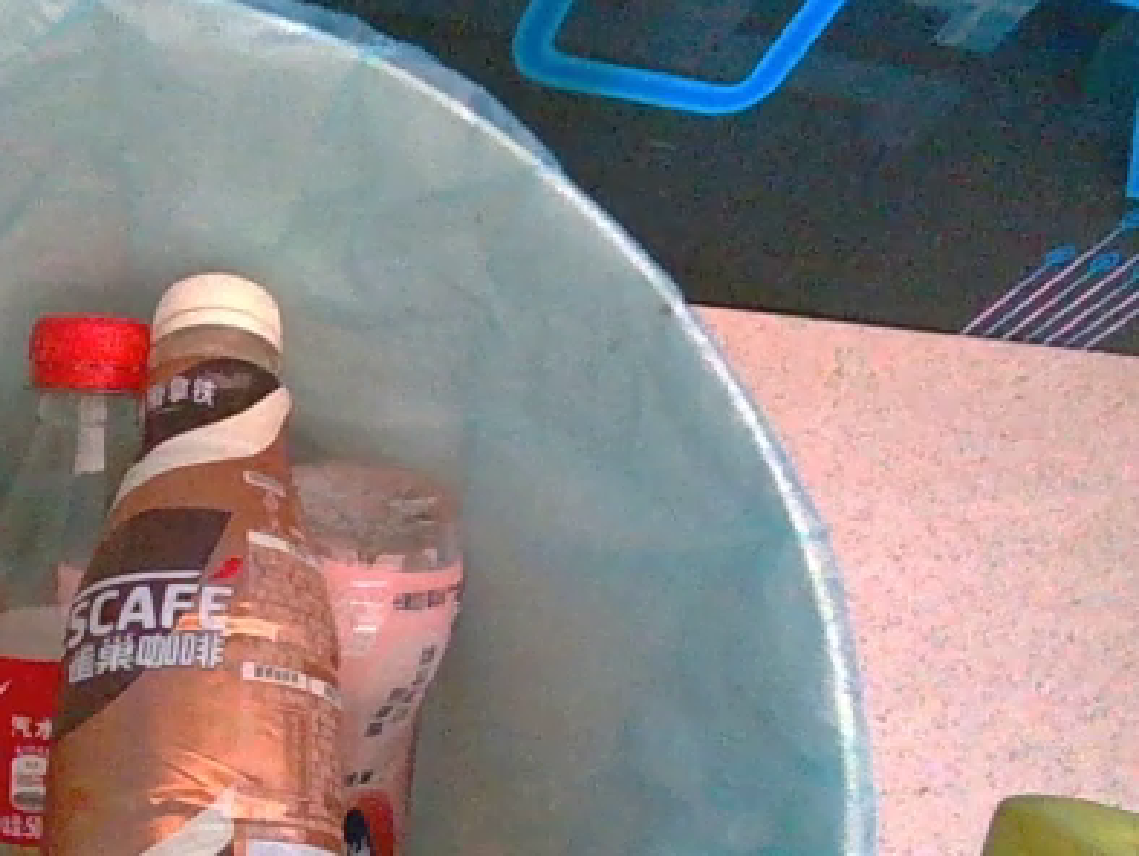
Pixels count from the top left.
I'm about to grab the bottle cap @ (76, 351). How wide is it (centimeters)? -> 1.8 cm.
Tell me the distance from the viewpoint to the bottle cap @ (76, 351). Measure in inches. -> 10.8 in.
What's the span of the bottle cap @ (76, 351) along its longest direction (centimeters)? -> 2.8 cm.
